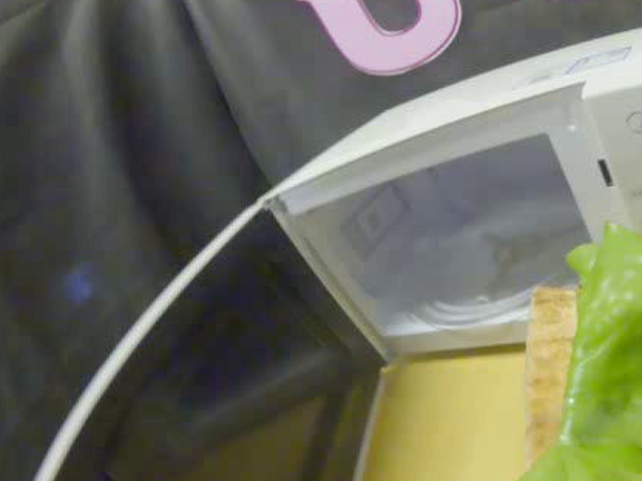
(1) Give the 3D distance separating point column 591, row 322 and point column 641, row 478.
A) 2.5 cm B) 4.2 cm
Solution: B) 4.2 cm
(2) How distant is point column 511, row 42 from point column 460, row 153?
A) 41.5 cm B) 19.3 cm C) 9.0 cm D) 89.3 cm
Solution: A) 41.5 cm
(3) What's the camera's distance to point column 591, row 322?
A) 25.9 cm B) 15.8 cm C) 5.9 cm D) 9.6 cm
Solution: D) 9.6 cm
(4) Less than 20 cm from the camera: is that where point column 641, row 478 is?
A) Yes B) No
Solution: A) Yes
